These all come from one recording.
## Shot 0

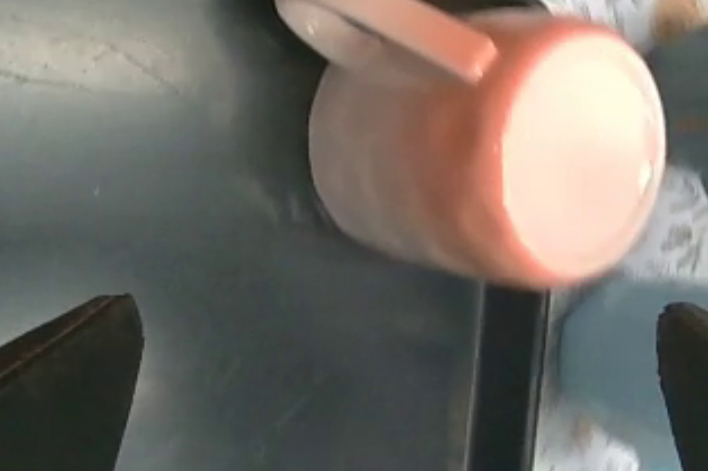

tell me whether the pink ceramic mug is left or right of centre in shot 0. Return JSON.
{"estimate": "right"}
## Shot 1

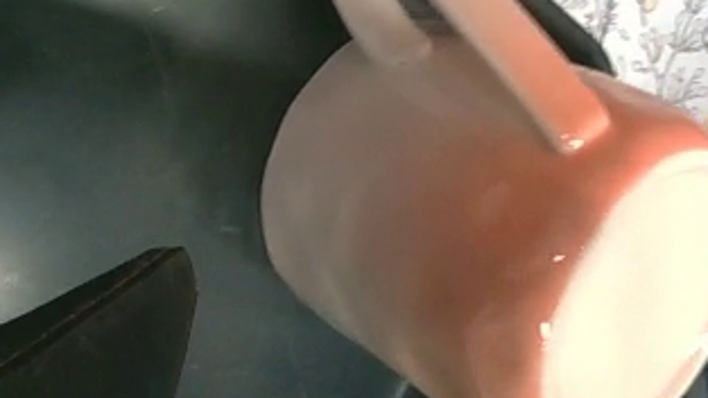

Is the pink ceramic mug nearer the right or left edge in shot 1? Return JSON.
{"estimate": "right"}
